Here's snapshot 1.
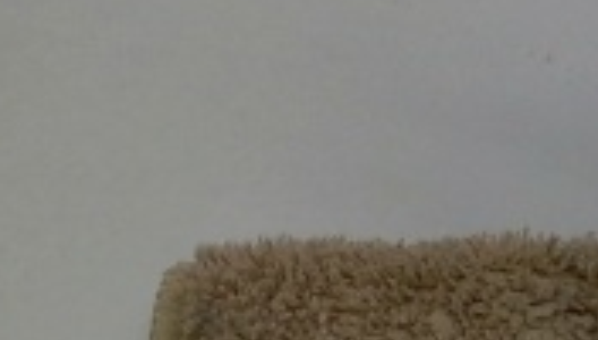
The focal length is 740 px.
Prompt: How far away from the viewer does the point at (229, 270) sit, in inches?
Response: 6.1

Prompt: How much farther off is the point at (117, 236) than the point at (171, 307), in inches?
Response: 0.9

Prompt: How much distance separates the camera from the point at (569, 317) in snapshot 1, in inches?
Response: 5.5

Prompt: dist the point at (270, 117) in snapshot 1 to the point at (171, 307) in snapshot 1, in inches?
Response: 2.4

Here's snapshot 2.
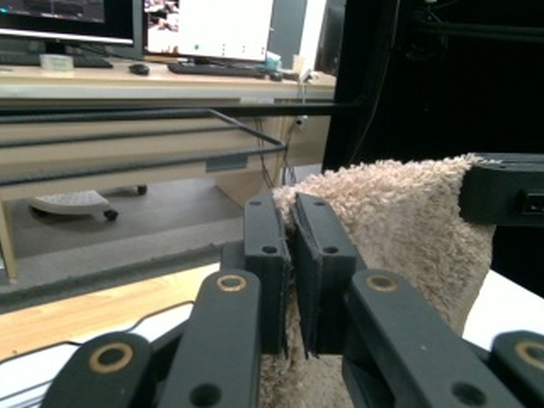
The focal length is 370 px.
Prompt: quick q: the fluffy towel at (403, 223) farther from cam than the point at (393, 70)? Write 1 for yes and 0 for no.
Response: 0

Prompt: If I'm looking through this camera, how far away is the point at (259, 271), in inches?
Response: 3.1

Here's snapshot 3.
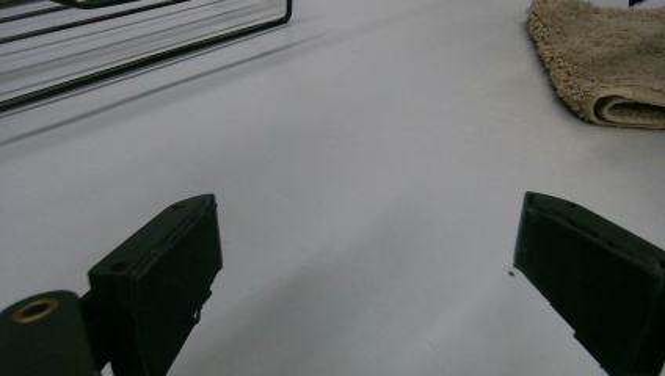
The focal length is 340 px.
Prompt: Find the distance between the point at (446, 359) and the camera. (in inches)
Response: 5.0

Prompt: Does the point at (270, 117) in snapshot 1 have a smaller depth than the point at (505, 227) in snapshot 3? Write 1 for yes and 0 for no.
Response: 0

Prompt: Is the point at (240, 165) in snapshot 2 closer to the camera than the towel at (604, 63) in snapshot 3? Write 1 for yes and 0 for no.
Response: 0

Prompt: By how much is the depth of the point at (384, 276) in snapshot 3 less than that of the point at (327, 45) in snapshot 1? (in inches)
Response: 2.5

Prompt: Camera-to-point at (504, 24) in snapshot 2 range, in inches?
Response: 48.9

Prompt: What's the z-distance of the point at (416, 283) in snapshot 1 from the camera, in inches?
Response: 5.8

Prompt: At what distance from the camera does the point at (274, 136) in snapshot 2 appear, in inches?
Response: 66.7

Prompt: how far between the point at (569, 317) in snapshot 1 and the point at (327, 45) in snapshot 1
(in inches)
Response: 3.9

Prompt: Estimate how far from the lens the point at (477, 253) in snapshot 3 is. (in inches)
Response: 6.0

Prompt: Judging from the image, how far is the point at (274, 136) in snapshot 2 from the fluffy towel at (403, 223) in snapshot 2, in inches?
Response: 62.2

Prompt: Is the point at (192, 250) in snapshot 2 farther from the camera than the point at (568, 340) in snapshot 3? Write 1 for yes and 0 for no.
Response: 1

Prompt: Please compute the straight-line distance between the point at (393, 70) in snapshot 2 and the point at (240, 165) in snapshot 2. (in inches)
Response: 29.5

